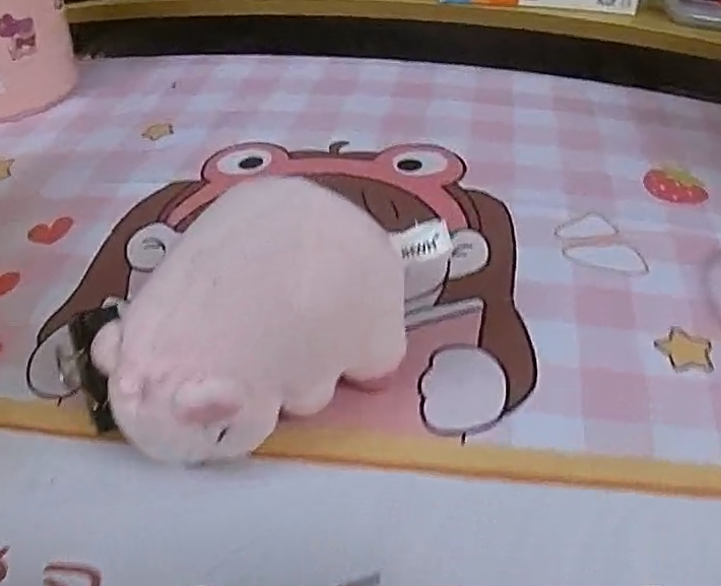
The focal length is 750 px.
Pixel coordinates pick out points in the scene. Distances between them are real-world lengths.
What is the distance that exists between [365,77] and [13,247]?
25.9 centimetres

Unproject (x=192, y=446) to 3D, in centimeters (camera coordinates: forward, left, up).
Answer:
(22.5, 5.2, -4.6)

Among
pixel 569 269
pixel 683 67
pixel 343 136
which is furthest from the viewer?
pixel 683 67

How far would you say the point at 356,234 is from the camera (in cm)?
24.2

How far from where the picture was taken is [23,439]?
0.868 ft

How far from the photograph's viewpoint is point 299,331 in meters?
0.23

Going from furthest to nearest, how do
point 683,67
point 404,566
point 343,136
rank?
1. point 683,67
2. point 343,136
3. point 404,566

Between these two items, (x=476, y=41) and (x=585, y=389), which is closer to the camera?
(x=585, y=389)

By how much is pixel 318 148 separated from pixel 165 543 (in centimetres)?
25.8

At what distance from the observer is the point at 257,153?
42.5 centimetres

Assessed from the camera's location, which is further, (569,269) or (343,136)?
(343,136)

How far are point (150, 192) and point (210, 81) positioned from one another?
0.497 ft

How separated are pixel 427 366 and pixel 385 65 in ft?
1.00

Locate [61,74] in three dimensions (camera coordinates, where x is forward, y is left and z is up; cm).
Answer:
(50.4, 21.4, 16.3)

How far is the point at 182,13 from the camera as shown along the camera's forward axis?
55.8 centimetres

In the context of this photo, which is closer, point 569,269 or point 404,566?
point 404,566

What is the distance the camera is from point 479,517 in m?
0.23

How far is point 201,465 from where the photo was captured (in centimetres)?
25.4

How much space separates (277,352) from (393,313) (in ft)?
0.14

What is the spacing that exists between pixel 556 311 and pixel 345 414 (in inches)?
4.09

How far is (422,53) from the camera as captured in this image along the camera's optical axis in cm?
55.5

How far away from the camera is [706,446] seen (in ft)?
0.83

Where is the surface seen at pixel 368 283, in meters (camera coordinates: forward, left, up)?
(0.238, -0.002, 0.003)
